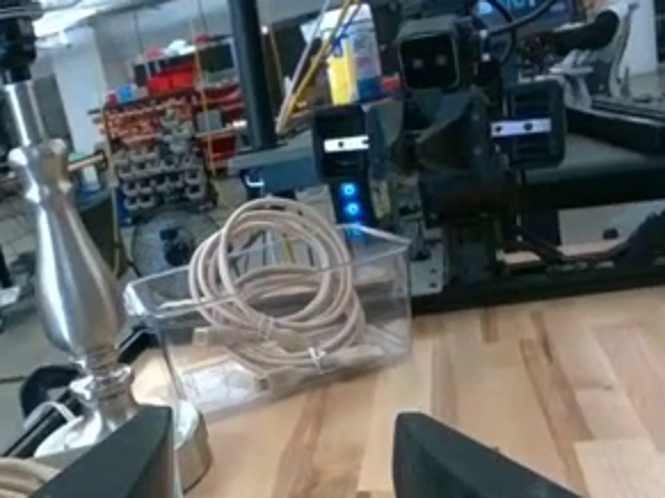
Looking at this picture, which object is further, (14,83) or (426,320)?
(426,320)

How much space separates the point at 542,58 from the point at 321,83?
168mm

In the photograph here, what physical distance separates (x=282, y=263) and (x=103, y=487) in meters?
0.538

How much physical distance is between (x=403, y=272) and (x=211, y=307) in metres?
0.149

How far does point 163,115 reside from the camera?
153.37 inches

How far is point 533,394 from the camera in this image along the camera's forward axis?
0.463 meters

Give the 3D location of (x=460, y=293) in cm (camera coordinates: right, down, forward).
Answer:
(10.2, 3.8, 62.8)

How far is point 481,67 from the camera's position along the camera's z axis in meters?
0.576

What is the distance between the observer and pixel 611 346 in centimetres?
50.4

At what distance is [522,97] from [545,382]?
0.231 metres

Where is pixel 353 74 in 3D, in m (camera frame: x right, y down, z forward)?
(0.013, -0.138, 0.612)

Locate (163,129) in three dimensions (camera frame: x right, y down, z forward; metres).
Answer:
(-0.902, -0.633, 3.895)

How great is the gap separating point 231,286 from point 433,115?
197mm

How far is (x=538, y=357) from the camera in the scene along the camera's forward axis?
1.666 feet

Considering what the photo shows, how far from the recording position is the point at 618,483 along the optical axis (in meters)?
0.369

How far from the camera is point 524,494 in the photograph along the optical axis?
0.079 m

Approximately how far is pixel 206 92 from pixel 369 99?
11.301ft

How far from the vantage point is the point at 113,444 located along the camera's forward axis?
0.088 m

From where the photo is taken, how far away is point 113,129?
12.779 feet
